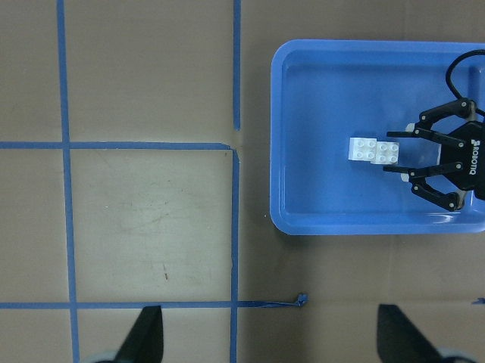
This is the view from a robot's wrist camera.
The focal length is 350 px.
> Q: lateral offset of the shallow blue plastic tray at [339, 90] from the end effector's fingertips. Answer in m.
0.120 right
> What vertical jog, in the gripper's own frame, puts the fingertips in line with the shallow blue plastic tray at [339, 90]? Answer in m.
0.150 up
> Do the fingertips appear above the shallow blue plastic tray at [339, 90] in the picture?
no
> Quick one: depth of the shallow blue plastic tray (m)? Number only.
0.503
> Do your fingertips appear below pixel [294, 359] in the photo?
no
